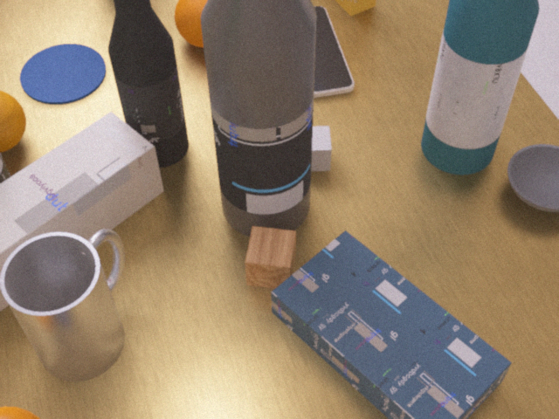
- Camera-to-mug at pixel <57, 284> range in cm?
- ~67.1cm
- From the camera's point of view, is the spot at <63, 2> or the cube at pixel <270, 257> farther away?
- the spot at <63, 2>
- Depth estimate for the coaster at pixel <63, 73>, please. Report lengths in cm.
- ~89.0cm
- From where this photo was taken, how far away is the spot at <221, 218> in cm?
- ~77.0cm
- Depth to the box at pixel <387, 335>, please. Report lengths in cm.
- ~64.9cm
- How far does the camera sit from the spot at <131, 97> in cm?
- ~73.2cm
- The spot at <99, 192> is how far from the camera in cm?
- ~71.5cm
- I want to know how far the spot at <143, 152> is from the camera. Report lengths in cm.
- ~73.1cm
